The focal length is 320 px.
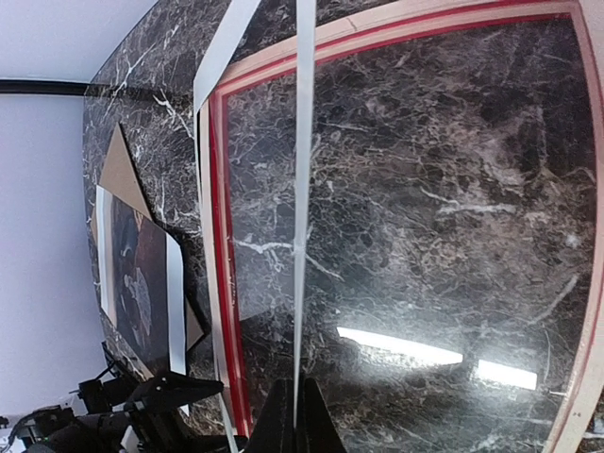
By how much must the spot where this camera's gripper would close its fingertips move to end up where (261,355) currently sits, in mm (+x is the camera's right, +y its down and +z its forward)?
(-32, 77, 215)

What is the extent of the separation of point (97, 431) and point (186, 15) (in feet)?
1.656

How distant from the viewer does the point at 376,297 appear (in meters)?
0.220

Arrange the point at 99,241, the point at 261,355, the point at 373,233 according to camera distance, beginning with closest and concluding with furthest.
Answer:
the point at 373,233, the point at 261,355, the point at 99,241

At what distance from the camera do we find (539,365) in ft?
0.478

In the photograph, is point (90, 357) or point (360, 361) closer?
point (360, 361)

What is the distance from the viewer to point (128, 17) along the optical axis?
0.455 m

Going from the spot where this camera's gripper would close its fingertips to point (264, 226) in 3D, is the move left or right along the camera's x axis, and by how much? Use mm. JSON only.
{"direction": "left", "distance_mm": 25}

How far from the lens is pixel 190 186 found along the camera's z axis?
14.09 inches

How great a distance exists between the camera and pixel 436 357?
19.2 centimetres

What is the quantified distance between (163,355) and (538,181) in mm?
522

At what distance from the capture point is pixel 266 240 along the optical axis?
0.935 ft

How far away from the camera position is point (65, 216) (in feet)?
2.337

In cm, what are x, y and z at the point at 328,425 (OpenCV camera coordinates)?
(0.8, 4.7, 6.7)

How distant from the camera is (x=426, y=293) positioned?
0.195 meters

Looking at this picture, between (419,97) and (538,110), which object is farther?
(419,97)

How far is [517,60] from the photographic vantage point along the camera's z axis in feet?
0.455

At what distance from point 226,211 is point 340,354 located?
16.8 centimetres

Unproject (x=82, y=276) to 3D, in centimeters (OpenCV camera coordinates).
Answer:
(-57.4, 13.6, 74.7)

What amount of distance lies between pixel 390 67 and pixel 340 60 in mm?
42

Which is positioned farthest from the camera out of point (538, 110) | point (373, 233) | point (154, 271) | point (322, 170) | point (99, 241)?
point (99, 241)

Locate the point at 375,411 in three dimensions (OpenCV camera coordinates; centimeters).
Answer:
(6.6, 15.0, 22.7)

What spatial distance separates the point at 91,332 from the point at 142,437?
0.667 m

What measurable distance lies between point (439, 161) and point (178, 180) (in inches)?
11.80

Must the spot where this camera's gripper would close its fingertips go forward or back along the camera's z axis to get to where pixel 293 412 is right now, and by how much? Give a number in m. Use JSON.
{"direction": "back", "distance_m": 0.019}

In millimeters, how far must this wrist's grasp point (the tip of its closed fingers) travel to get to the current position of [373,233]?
143

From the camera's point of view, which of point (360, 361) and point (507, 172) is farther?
point (360, 361)
